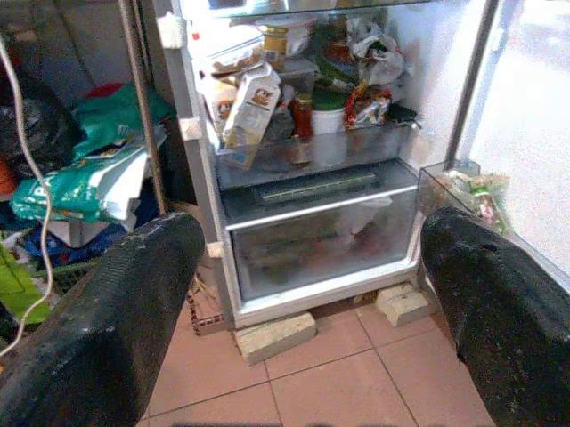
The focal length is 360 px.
* **larger camera distance the spot at (444, 63) or the spot at (434, 271):** the spot at (444, 63)
* **the spot at (397, 120) depth (from camera):** 80.5 centimetres
* **the spot at (220, 24) depth from viewpoint:** 66.0 centimetres
* **closest between the spot at (527, 282) and the spot at (73, 173):** the spot at (527, 282)
* **the spot at (410, 370) distance from lens:** 86.3 centimetres
* **Euclidean distance the spot at (434, 271) to the spot at (410, 370):** 88.9 centimetres
